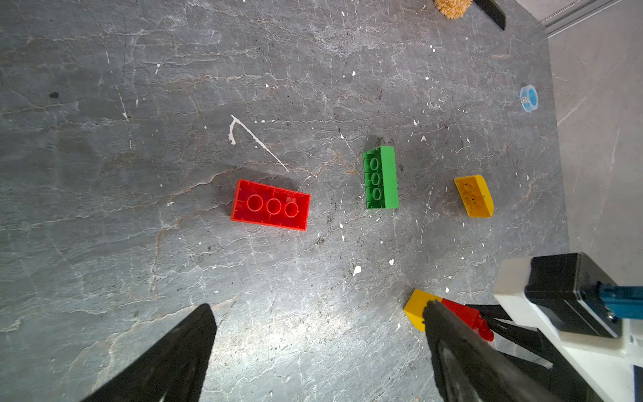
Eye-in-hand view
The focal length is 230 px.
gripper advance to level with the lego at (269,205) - 4.2 inches
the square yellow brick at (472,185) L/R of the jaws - right
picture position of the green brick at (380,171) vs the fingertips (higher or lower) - higher
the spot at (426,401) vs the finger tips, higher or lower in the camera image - lower
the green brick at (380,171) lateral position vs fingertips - 2.6 inches to the right
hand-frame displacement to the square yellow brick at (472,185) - 8.8 inches to the right; 2.1 inches down; 9.3 inches forward
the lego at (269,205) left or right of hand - left
